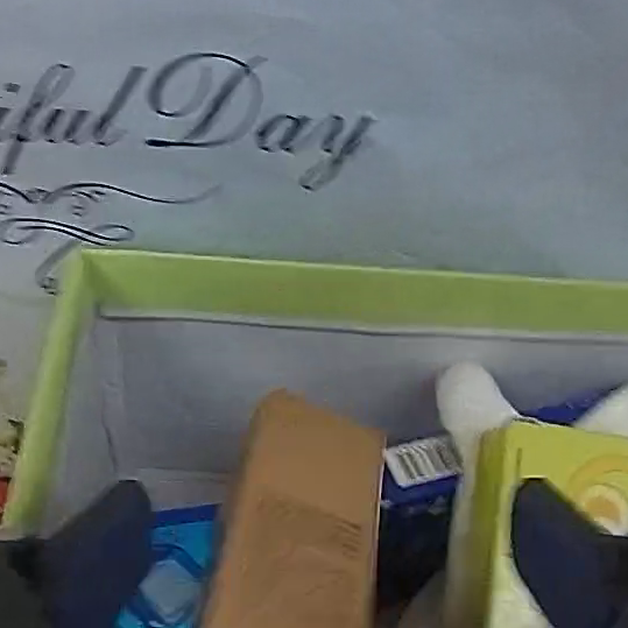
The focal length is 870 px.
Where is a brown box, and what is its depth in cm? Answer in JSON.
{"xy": [287, 623], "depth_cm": 15.3}
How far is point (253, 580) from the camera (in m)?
0.160
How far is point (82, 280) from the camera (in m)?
0.216
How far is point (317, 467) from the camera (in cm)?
18.4
